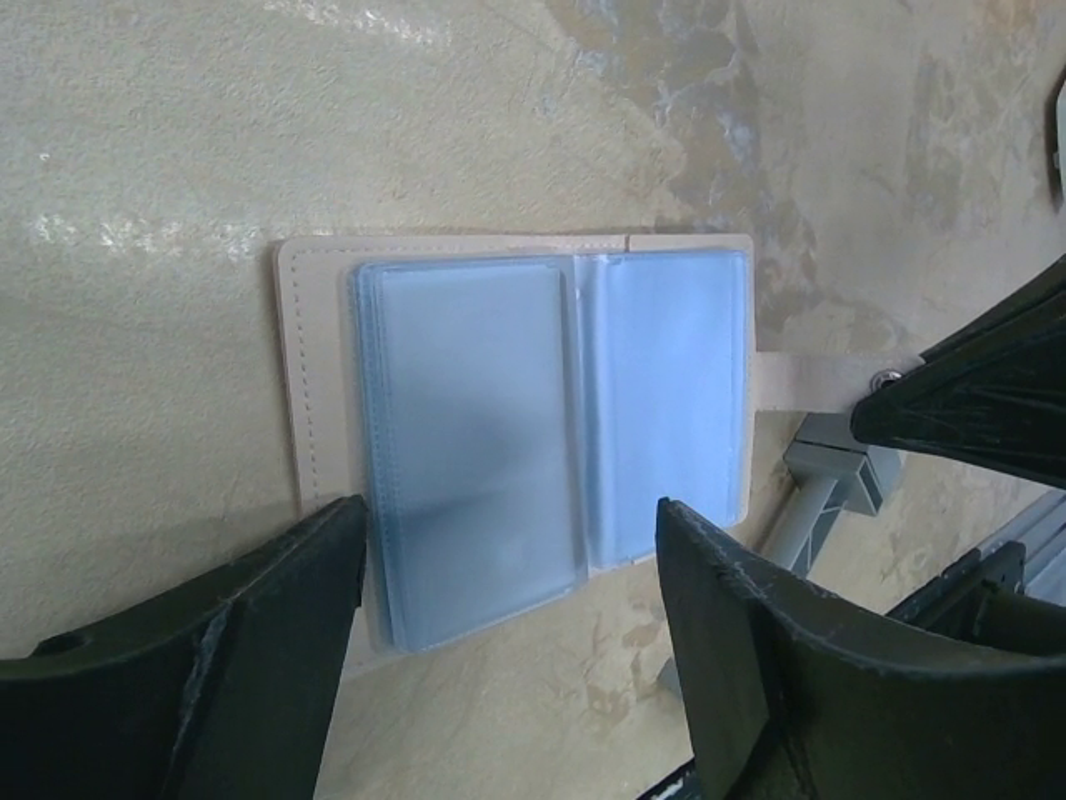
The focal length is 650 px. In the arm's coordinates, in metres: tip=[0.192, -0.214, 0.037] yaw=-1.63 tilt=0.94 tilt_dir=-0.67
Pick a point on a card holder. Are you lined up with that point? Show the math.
Card holder: pixel (550, 392)
Going straight down, the gripper lands at: (463, 495)
Error right in the image ~ 0.027 m
Error up in the image ~ 0.025 m
Image right, in the arm's axes = (cos(yaw), sin(yaw)) = (cos(-1.63), sin(-1.63)) = (-0.059, -0.998)
Image up, in the arm's axes = (-sin(yaw), cos(yaw)) = (0.998, -0.059)
Move = error right * image right + error up * image up = 0.027 * (-0.059, -0.998) + 0.025 * (0.998, -0.059) = (0.023, -0.028) m
Goal = tip + move = (0.192, -0.214) + (0.023, -0.028) = (0.215, -0.242) m
Distance to move = sqrt(0.023**2 + (-0.028)**2) = 0.036 m
Lined up (within 0.02 m)? 0.036 >= 0.02, so no
